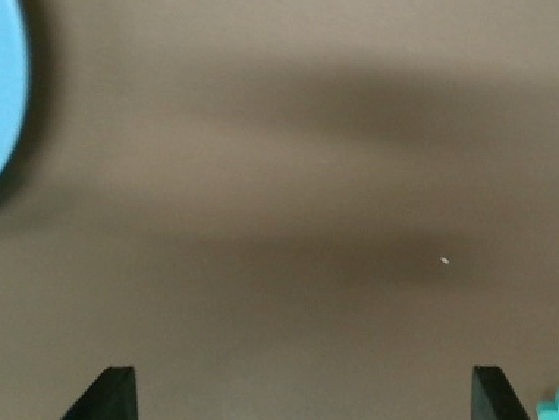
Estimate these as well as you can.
farther from camera (the surface at <159, 62> vs the surface at <104, 320>):
the surface at <104, 320>
the surface at <389, 364> camera range:
32cm
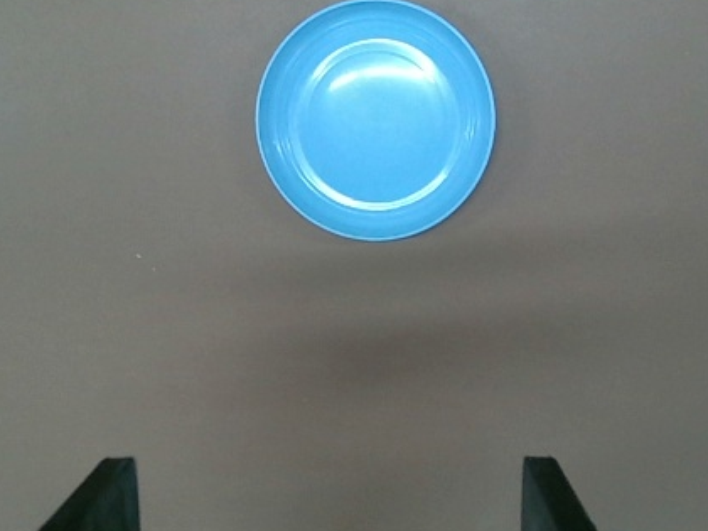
the surface at <393, 309> camera range:
59cm
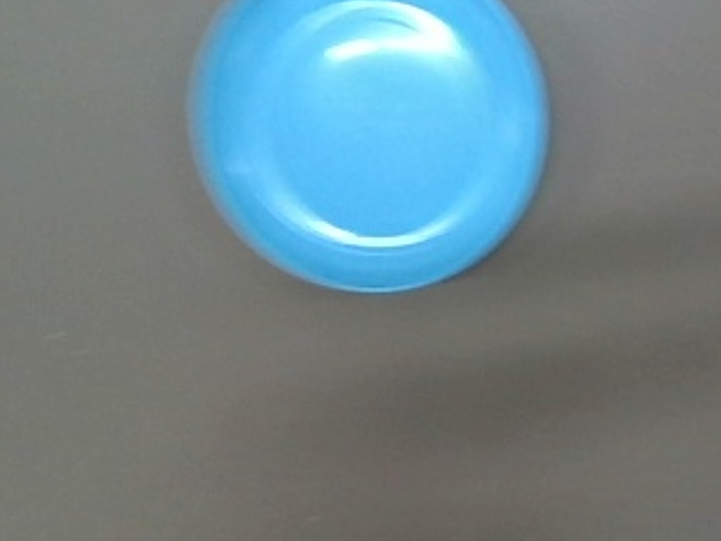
the surface at <347, 275> camera range:
53cm
